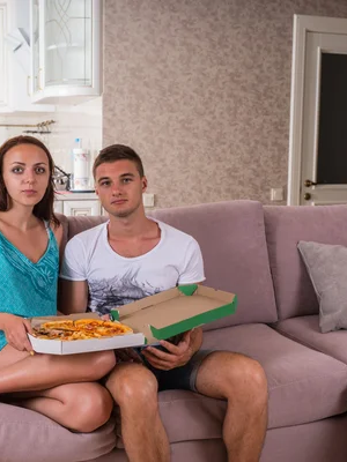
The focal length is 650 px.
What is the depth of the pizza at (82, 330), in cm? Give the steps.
Opposite edges: (33, 334), (129, 327)
True size ≈ 25.0 cm
Apparent size = √((129 - 33)² + (334 - 327)²) = 96 px
Distance from the camera = focal length × true size / apparent size = 650 × 25.0 / 96 = 169.3 cm
